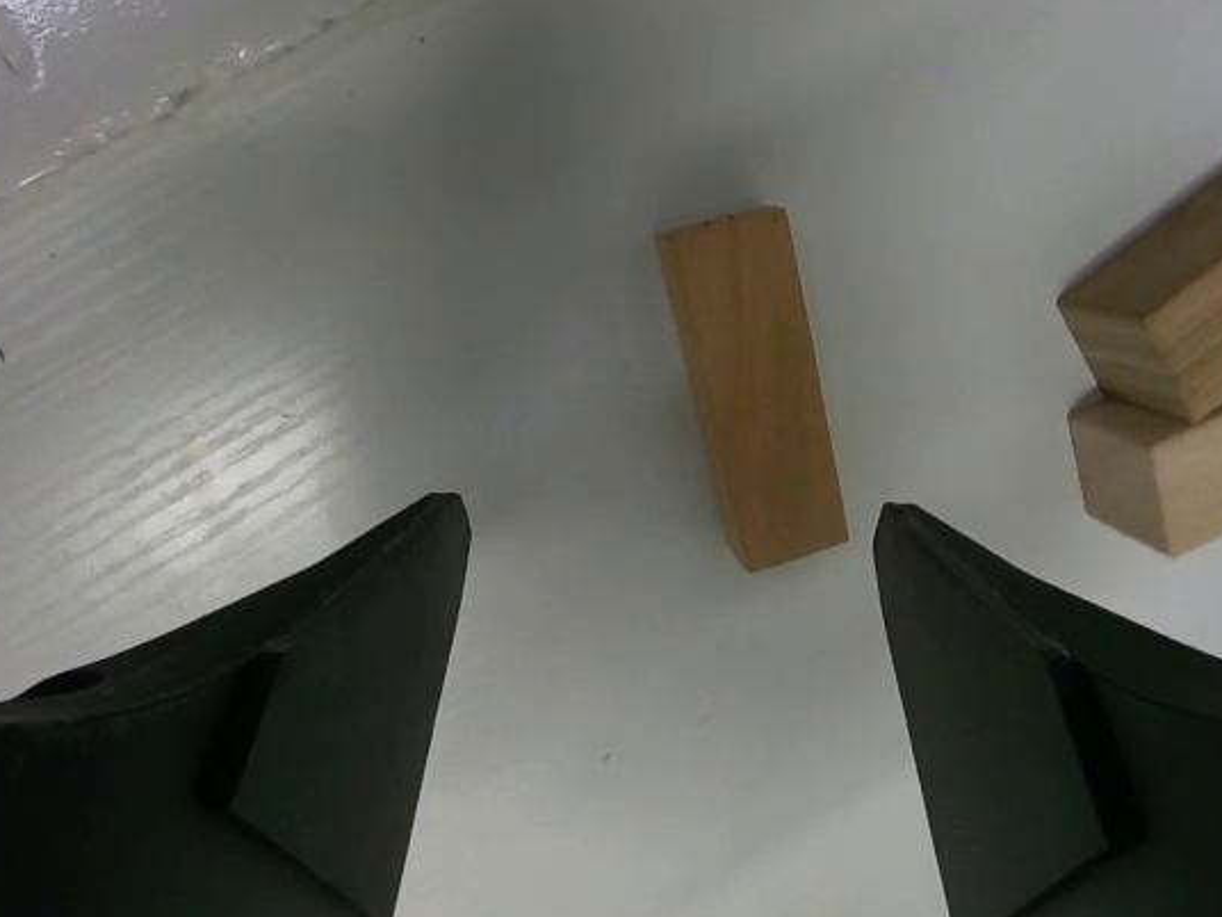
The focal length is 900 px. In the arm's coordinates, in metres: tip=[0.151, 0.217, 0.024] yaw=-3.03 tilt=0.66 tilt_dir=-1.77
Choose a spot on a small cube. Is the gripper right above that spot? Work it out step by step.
Small cube: at (1168, 471)
Where the gripper would land: (612, 456)
Error right in the picture ≈ 0.118 m
Error up in the picture ≈ -0.004 m
Picture right, in the arm's axes = (cos(yaw), sin(yaw)) = (cos(-3.03), sin(-3.03)) = (-0.994, -0.111)
Picture up, in the arm's axes = (-sin(yaw), cos(yaw)) = (0.111, -0.994)
Move = error right × picture right + error up × picture up = 0.118 × (-0.994, -0.111) + (-0.004) × (0.111, -0.994) = (-0.118, -0.009) m
Goal = tip + move = (0.151, 0.217) + (-0.118, -0.009) = (0.033, 0.208) m
Length of the move = √((-0.118)² + (-0.009)²) = 0.118 m
Lined up (within 0.02 m)? 0.118 ≥ 0.02, so no
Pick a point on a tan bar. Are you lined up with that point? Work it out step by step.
Tan bar: at (1220, 288)
Where the gripper would land: (612, 456)
Error right in the picture ≈ 0.125 m
Error up in the picture ≈ 0.036 m
Picture right, in the arm's axes = (cos(yaw), sin(yaw)) = (cos(-3.03), sin(-3.03)) = (-0.994, -0.111)
Picture up, in the arm's axes = (-sin(yaw), cos(yaw)) = (0.111, -0.994)
Move = error right × picture right + error up × picture up = 0.125 × (-0.994, -0.111) + 0.036 × (0.111, -0.994) = (-0.120, -0.050) m
Goal = tip + move = (0.151, 0.217) + (-0.120, -0.050) = (0.031, 0.167) m
Length of the move = √((-0.120)² + (-0.050)²) = 0.130 m
Lined up (within 0.02 m)? 0.130 ≥ 0.02, so no
